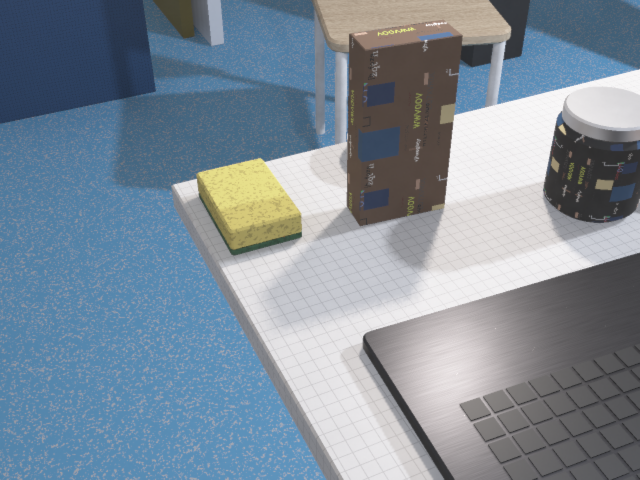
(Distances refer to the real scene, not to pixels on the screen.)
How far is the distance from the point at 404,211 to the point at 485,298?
141 mm

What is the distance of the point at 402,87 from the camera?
0.677 m

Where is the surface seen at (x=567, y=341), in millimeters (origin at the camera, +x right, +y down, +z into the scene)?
(190, 78, 613)

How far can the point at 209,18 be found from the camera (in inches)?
112.13

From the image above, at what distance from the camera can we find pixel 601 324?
2.060ft

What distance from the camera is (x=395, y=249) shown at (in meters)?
0.725

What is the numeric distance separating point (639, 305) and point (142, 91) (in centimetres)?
220.2

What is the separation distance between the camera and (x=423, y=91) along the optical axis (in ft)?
2.252

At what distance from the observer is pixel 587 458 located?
0.527 meters

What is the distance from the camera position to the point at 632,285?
2.180 ft

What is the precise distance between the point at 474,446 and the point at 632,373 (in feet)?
0.465

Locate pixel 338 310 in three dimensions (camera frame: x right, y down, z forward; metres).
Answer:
(0.015, 0.058, 0.661)

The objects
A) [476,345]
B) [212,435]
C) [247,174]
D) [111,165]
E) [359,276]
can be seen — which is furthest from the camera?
[111,165]

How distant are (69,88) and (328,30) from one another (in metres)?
1.016

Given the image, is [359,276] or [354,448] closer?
[354,448]

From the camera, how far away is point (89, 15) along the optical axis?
7.871 feet

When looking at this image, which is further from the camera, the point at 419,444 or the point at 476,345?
the point at 476,345
